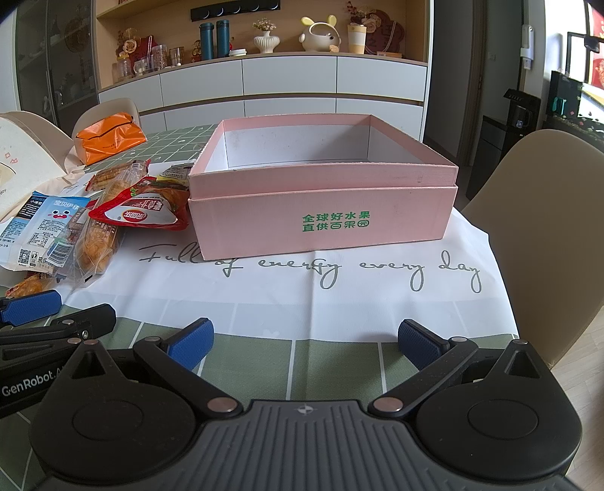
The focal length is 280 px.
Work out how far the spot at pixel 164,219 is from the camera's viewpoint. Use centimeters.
21.8 centimeters.
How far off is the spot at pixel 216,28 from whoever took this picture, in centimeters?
101.4 centimeters.
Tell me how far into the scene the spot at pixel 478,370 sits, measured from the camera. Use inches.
2.9 inches.
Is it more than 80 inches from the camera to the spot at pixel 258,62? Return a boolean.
False
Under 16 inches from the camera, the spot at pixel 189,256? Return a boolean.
True
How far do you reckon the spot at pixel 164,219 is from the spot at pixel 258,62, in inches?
44.7 inches.
